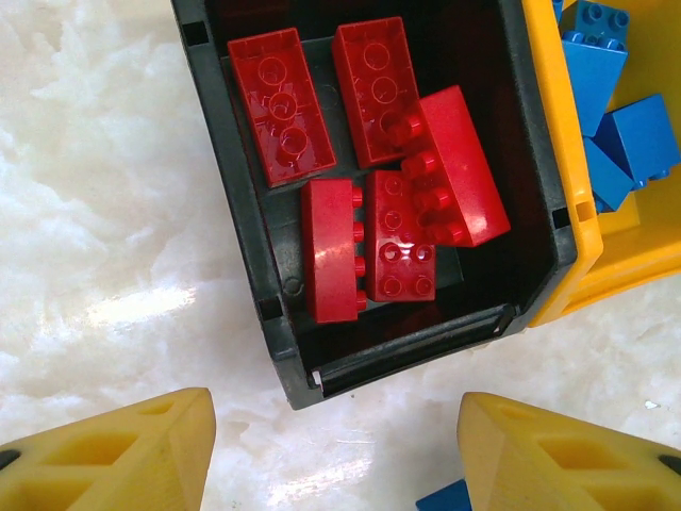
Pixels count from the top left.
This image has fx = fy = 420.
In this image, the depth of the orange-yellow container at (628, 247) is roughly 0.219 m.
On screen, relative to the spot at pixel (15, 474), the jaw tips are higher.
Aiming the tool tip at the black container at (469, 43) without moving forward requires 0.055 m to the right and 0.077 m up.
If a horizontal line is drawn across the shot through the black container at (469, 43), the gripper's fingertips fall below it.
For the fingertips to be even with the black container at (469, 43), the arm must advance 0.125 m.
